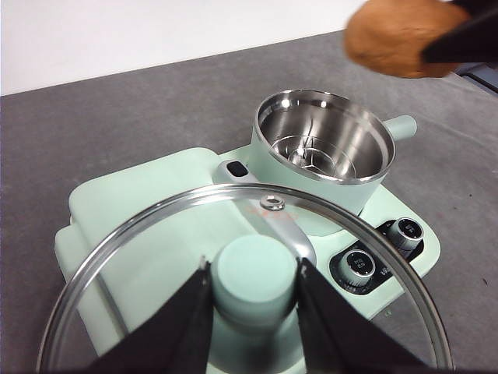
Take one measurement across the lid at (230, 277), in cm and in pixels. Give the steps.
Physical size ≈ 15.2 cm
Edges: (72, 276), (419, 279)
Size in the image = sqrt((419 - 72)^2 + (279 - 276)^2) = 347 px
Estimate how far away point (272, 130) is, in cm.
42.6
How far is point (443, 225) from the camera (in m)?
0.519
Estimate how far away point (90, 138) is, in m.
0.518
